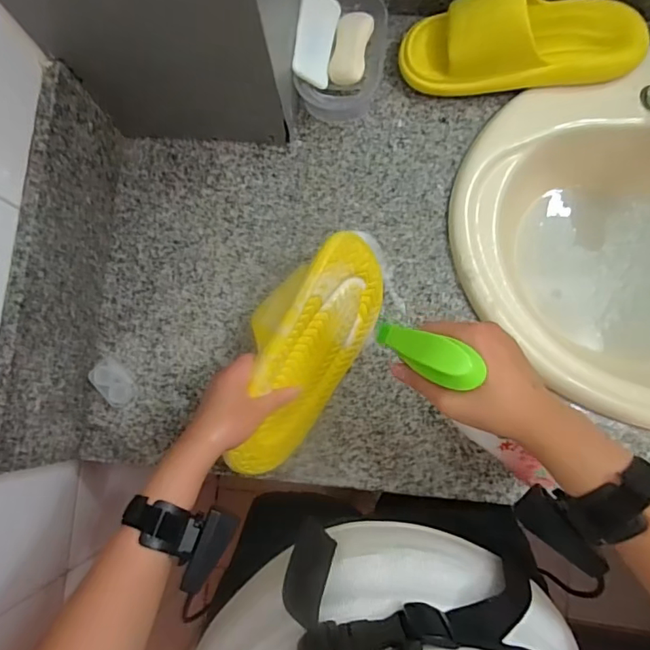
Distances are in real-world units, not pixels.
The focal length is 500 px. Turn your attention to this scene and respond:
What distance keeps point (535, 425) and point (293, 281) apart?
0.257m

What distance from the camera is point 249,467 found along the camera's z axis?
1.724ft

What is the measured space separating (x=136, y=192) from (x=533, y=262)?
1.722 feet

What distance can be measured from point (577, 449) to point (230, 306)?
0.399 metres

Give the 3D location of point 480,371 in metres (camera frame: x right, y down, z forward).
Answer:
(0.117, 0.035, 0.382)

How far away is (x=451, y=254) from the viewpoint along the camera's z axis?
59.4 cm

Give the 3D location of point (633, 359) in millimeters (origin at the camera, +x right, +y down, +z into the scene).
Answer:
(384, 43, 637)

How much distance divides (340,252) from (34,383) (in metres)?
0.332

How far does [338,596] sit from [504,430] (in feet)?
0.571

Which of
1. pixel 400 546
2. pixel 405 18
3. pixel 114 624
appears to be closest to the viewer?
pixel 114 624

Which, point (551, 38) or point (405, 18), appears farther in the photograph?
point (405, 18)

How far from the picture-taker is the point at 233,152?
63.4cm

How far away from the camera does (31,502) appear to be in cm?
52.4

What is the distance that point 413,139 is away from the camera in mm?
625

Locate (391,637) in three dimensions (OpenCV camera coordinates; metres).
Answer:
(0.043, 0.204, 0.324)

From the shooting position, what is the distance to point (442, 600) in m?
0.362

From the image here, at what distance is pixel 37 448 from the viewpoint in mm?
499

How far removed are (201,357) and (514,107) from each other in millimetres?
481

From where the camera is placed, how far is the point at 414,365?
0.407 meters

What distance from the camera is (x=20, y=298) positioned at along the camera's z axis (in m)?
0.461

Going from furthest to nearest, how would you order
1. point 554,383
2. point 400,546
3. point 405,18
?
1. point 405,18
2. point 554,383
3. point 400,546

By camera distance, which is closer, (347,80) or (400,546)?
(400,546)

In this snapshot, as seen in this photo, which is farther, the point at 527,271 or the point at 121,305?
the point at 527,271
